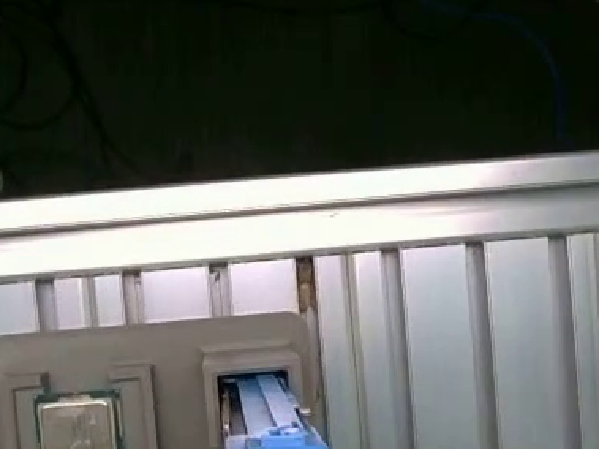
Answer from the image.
Distance to the spot at pixel (229, 65) exceeds distance to the grey parts tray @ (165, 345) by how much? Use a full sentence. Answer: Measured from the camera, the spot at pixel (229, 65) sits behind the grey parts tray @ (165, 345) by 85.8 cm.
what is distance of the disk @ (272, 416) to the camera
Use a full sentence. Answer: The camera sees the disk @ (272, 416) at a depth of 18.4 cm.
Which of these is closer to the viewer: the spot at pixel (421, 10) or the spot at pixel (495, 307)? Use a full sentence. Answer: Comparing the spot at pixel (421, 10) with the spot at pixel (495, 307), the nearer to the camera is the spot at pixel (495, 307).
Depth-wise, the spot at pixel (5, 43) or the spot at pixel (226, 315): which comes first? Use a full sentence. Answer: Of the spot at pixel (226, 315) and the spot at pixel (5, 43), the one nearer the lens is the spot at pixel (226, 315).
Can you tell me whether the spot at pixel (364, 206) or the spot at pixel (479, 18) is closer to the camera? Use a full sentence. Answer: Of the two, the spot at pixel (364, 206) and the spot at pixel (479, 18), the one nearest the camera is the spot at pixel (364, 206).
